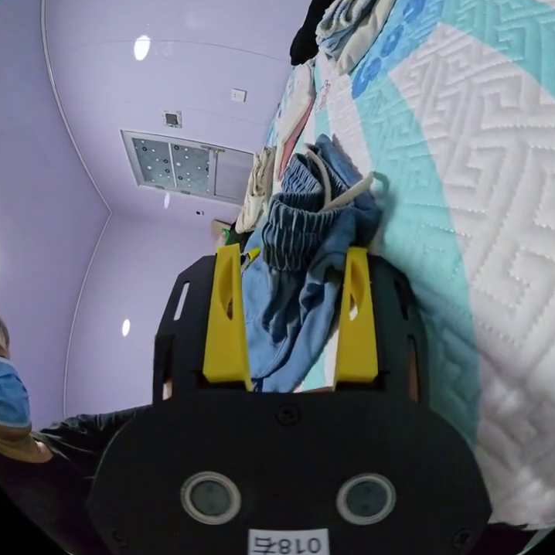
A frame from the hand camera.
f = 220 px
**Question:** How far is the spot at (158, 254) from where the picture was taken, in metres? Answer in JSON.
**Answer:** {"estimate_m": 2.640}

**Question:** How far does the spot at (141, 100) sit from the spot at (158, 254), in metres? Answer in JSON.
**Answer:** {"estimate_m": 1.921}

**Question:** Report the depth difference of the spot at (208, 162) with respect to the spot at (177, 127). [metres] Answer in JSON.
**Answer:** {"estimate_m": 0.371}

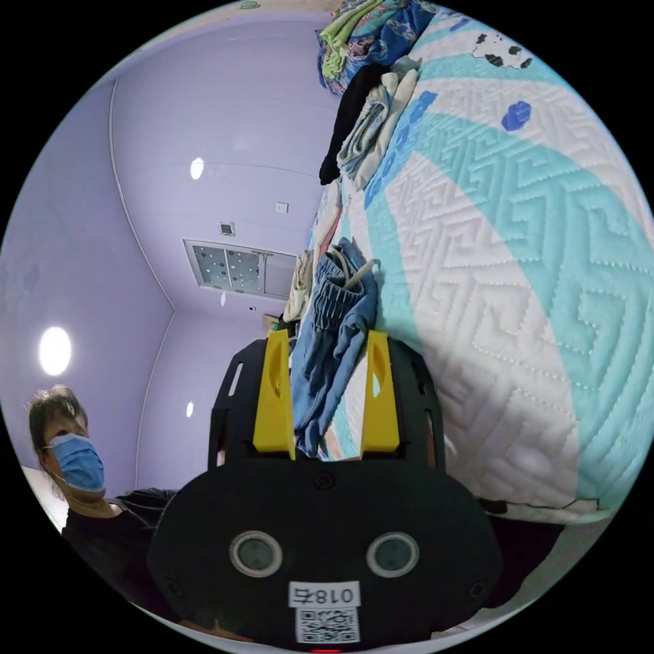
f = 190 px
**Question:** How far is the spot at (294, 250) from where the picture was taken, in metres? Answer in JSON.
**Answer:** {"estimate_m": 1.677}

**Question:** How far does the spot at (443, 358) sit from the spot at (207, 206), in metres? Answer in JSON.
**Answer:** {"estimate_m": 1.870}

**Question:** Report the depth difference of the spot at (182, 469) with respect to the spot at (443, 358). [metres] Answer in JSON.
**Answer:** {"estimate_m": 1.707}

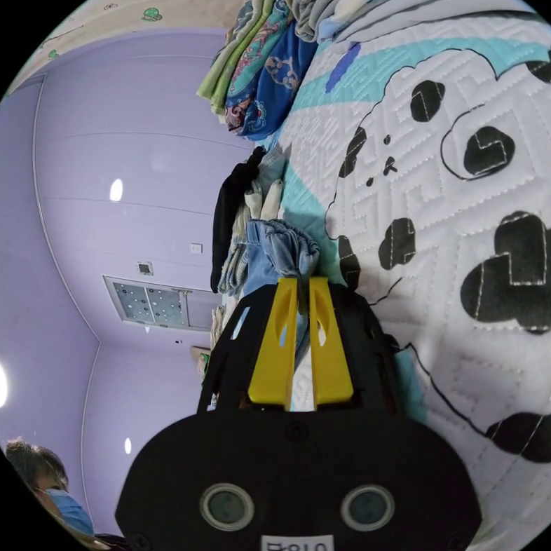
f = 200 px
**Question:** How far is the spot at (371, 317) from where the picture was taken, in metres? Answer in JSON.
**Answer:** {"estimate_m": 0.083}

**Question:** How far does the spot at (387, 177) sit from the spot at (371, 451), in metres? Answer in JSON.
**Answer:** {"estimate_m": 0.112}

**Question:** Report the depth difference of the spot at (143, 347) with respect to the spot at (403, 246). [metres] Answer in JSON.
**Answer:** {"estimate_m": 2.457}

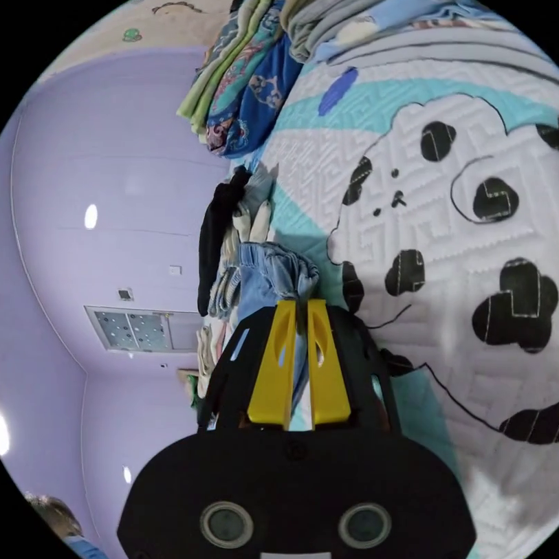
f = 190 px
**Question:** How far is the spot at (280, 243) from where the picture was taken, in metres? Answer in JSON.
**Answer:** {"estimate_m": 0.235}

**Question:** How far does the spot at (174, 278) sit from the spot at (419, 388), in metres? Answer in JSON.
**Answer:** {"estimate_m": 1.690}

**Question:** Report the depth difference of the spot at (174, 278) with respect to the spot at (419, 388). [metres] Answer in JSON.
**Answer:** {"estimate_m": 1.416}

